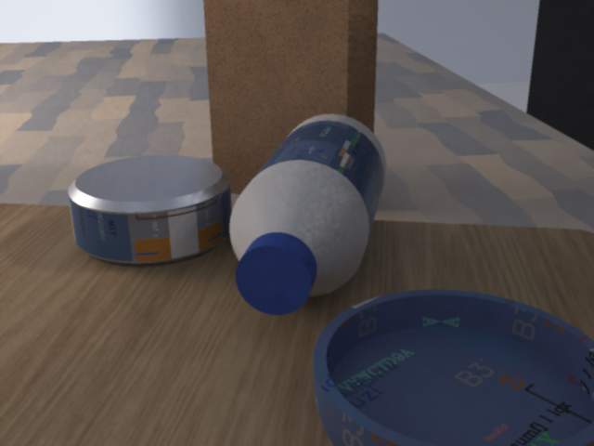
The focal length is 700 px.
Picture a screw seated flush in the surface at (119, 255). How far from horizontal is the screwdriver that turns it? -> about 0°
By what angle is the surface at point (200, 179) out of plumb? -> about 90°
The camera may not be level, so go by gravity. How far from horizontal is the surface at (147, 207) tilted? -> about 47°
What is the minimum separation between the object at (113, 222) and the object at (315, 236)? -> about 18mm
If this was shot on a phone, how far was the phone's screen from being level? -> about 67°
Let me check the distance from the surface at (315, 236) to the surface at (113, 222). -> about 112mm
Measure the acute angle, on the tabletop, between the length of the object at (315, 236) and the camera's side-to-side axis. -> about 78°
